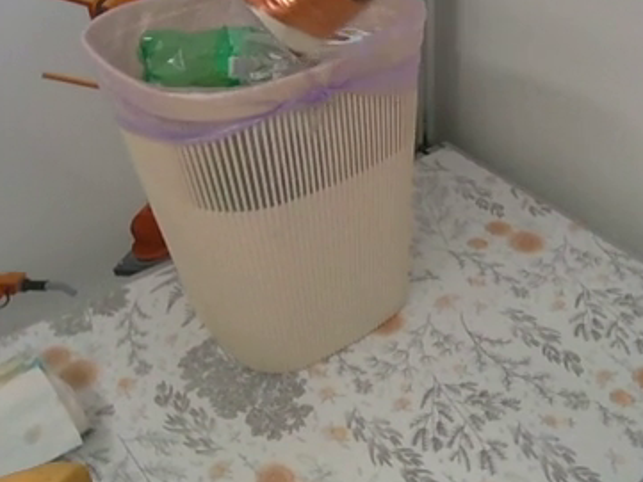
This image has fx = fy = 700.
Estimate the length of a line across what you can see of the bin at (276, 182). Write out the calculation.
Physical span: about 23.5 cm
Opposite edges: (136, 170), (412, 184)
Span in the image = sqrt((412 - 136)^2 + (184 - 170)^2) = 276 px
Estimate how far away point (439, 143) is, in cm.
106.8
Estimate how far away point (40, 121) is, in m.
0.725
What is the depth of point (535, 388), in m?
0.636
